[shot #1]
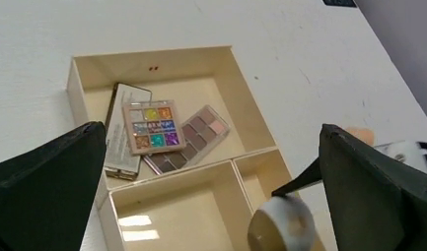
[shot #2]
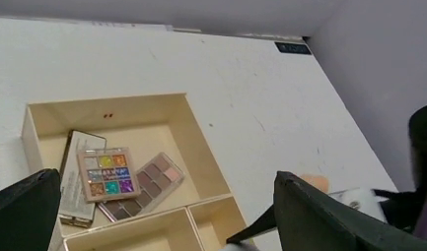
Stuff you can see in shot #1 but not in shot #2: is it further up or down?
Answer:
Down
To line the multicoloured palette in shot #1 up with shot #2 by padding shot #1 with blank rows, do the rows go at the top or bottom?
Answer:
Top
